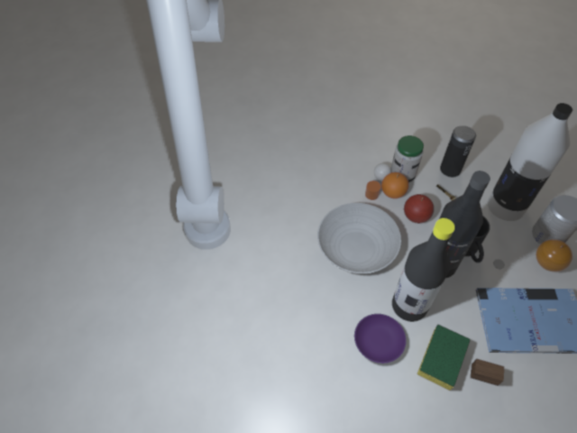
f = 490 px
Question: I wonder if the can at <557, 220> is further away from the camera than the ball at <381, 170>. (Y/N)
Answer: N

Question: Find the depth of the bottle at <423, 274>.
Answer: 85.7 cm

Question: Can you tell how far the sponge at <444, 357> is from the camera?
Answer: 93.6 cm

